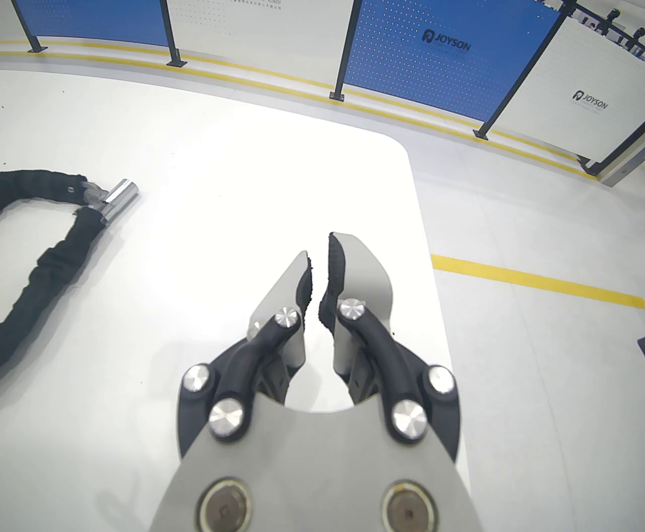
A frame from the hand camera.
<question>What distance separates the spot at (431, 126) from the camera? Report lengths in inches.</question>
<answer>Approximately 85.1in.</answer>
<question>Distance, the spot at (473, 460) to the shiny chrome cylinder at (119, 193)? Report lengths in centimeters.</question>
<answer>They're about 123.1cm apart.</answer>
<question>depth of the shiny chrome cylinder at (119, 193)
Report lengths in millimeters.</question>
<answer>Somewhere near 238mm.</answer>
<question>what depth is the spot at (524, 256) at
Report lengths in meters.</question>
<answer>I'd estimate 1.412m.</answer>
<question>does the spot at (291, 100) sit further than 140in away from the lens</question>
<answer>no</answer>
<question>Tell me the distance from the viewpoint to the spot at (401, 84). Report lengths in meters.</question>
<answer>2.072m from the camera.</answer>
